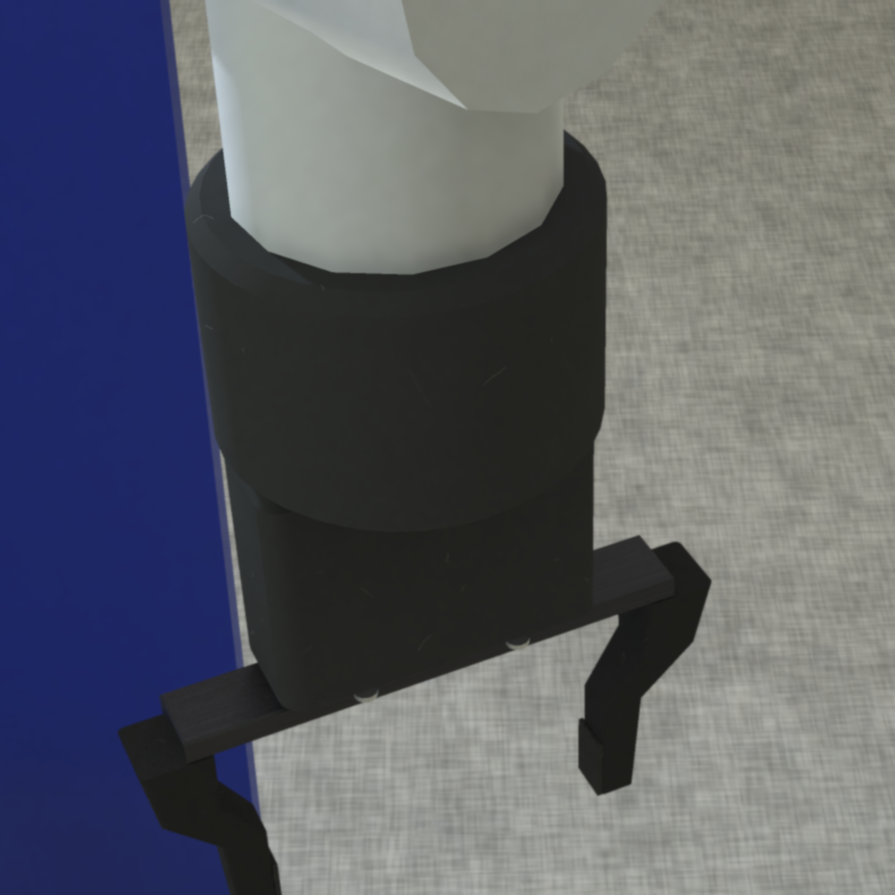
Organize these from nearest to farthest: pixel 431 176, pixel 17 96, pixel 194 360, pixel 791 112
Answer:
pixel 431 176, pixel 17 96, pixel 194 360, pixel 791 112

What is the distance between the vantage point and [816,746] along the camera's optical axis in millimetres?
2036

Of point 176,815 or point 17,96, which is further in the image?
point 17,96

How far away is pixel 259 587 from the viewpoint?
398mm

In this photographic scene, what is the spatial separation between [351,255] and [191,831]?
0.479ft

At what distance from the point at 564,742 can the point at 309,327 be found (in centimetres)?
174.0

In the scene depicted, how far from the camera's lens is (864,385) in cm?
248.9

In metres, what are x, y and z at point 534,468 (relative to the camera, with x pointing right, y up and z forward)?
(0.015, -0.004, 0.367)

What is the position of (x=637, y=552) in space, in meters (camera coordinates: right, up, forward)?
(0.041, -0.023, 0.449)

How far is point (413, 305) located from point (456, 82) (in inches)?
1.91

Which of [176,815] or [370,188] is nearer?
[370,188]

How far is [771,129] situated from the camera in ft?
9.710

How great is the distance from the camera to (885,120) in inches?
117.06

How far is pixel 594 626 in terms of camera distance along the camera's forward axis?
2.173 metres

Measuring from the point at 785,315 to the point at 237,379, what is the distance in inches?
90.36

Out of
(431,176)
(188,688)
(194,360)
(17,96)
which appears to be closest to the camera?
(431,176)

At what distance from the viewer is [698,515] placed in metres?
2.309

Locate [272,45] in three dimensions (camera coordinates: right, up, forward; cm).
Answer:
(-2.7, 6.2, 32.1)

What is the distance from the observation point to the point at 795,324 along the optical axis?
2.588m

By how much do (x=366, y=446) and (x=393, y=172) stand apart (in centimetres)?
5.0

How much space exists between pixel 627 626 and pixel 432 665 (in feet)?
0.194

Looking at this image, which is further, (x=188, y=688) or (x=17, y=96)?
(x=17, y=96)

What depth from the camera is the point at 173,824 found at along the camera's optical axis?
423mm
